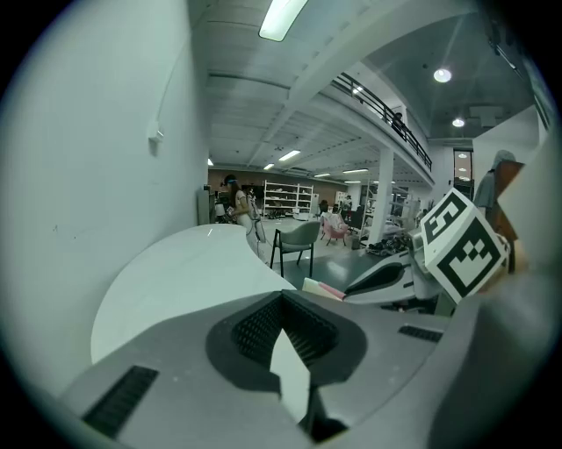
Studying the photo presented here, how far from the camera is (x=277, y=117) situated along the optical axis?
2095 mm

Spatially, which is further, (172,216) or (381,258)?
(381,258)

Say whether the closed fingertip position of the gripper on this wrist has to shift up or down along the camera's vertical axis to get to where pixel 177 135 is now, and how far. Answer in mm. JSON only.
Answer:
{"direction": "up", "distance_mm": 721}

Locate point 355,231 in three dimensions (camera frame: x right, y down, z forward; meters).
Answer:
(3.047, 0.241, 4.910)

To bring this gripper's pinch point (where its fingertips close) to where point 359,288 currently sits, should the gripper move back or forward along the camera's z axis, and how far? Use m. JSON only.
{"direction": "forward", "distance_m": 0.067}

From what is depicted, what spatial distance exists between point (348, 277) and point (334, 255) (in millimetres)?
728

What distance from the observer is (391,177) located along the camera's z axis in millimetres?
2406

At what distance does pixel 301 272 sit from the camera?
176.7cm

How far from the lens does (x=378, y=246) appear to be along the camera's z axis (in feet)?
8.036

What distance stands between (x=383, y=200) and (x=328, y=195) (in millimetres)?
2848

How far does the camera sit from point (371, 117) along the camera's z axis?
173.0 cm

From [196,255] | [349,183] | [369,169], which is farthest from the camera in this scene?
[349,183]

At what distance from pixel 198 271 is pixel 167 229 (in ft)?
1.872

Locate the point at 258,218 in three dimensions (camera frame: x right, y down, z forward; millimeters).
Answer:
(-348, -121, 2224)

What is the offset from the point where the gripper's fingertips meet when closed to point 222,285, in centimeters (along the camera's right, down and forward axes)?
(-18.0, 12.8, 25.8)

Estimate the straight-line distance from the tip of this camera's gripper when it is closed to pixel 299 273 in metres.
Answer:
1.764

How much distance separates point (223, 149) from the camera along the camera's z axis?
3.875 meters

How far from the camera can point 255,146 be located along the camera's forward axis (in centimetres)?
369.7

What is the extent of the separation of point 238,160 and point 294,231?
4.794m

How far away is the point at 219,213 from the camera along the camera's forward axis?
79.46 inches

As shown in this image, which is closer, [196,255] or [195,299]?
[195,299]

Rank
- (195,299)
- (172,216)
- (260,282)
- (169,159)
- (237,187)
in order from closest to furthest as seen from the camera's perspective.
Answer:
(195,299) → (260,282) → (169,159) → (172,216) → (237,187)

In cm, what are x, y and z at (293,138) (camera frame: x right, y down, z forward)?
(38.1, -230.8, 310.2)

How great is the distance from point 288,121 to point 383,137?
203.2cm

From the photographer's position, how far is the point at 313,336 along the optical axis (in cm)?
6.3

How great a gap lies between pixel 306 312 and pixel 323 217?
4.054 m

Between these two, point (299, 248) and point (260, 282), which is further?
point (299, 248)
